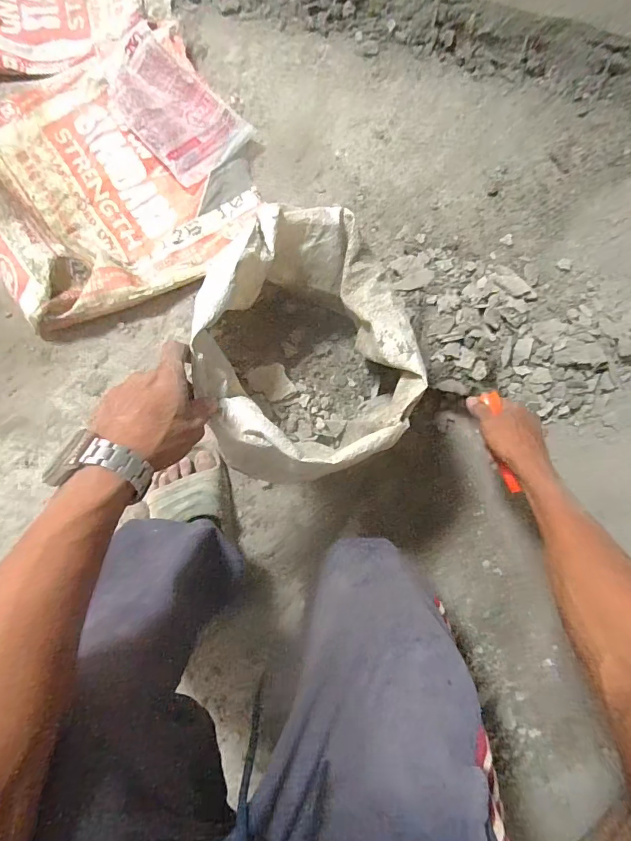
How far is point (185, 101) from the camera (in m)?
0.715
